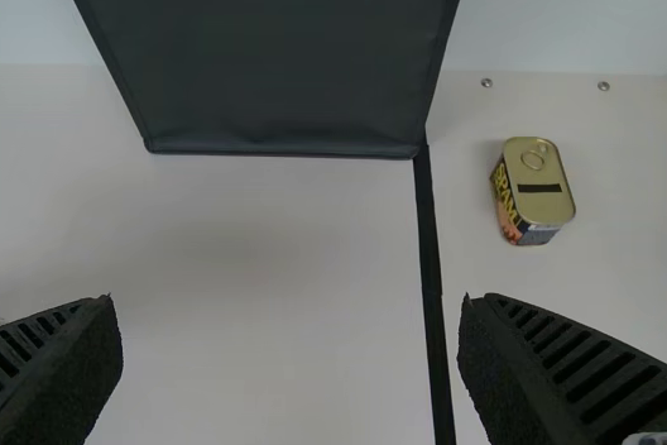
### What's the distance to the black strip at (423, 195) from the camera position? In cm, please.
51.3 centimetres.

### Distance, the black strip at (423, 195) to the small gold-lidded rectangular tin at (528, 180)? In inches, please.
4.0 inches.

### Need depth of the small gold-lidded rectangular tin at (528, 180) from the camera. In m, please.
0.469 metres.

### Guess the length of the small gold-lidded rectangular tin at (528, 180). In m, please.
0.107 metres.

